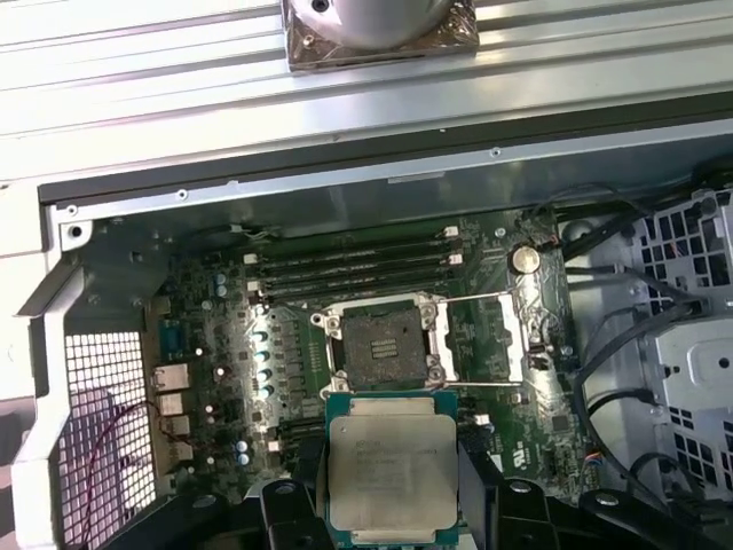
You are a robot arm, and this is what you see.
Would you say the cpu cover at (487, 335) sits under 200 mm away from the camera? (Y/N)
N
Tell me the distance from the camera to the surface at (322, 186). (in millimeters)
197
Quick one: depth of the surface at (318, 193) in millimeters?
252
